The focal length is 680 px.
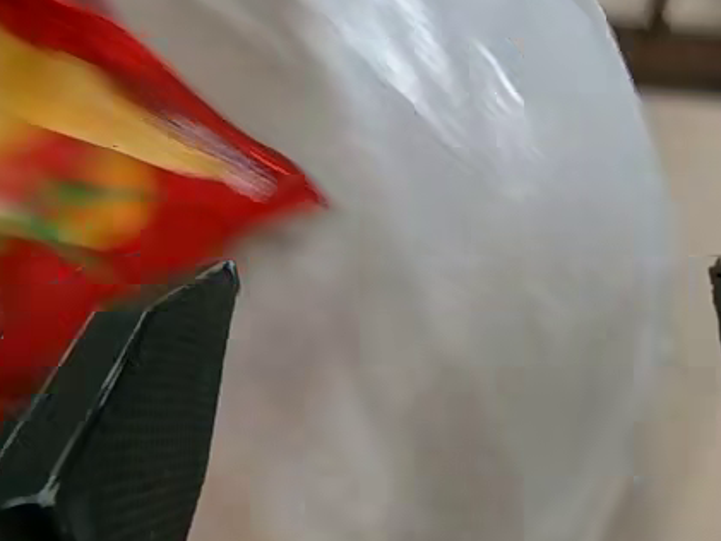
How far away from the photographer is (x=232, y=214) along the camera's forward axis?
143mm

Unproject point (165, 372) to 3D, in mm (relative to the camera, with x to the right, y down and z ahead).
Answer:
(-22, 11, 78)

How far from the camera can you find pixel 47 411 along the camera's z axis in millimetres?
66

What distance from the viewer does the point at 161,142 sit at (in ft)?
0.483

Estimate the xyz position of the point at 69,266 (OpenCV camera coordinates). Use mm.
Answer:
(-58, -1, 138)

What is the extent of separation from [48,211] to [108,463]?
0.291ft

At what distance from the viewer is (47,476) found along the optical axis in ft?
0.195

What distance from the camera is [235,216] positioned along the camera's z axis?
0.143m

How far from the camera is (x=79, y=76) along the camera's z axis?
5.89 inches

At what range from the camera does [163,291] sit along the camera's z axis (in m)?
0.084

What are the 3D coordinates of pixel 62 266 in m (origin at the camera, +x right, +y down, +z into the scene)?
(-0.059, -0.001, 0.137)

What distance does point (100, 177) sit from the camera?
0.470 feet

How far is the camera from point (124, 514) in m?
0.068
